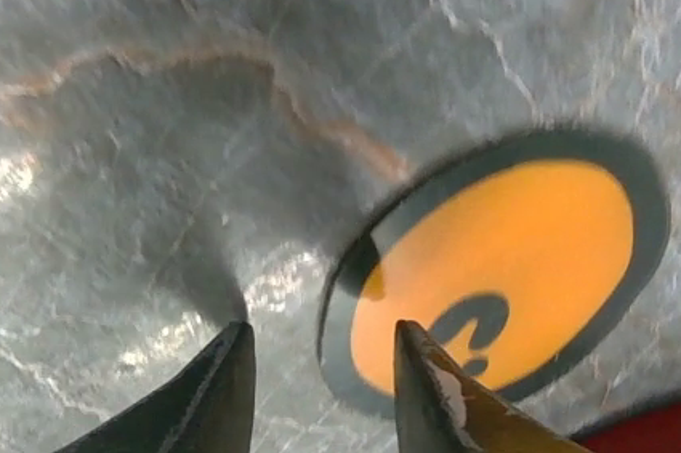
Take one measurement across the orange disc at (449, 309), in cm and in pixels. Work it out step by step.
Actual size ≈ 9.2 cm
Edges: (338, 395), (648, 157)
Apparent size = √((648 − 338)² + (395 − 157)²) = 391 px
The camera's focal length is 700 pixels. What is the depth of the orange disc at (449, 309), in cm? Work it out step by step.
Depth = focal length × actual size / apparent size = 700 × 9.2 / 391 = 16.5 cm
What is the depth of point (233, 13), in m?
0.114
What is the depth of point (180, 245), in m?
0.136
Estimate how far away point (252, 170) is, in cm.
13.1
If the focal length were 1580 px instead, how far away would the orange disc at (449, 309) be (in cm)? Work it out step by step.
Depth = focal length × actual size / apparent size = 1580 × 9.2 / 391 = 37.2 cm
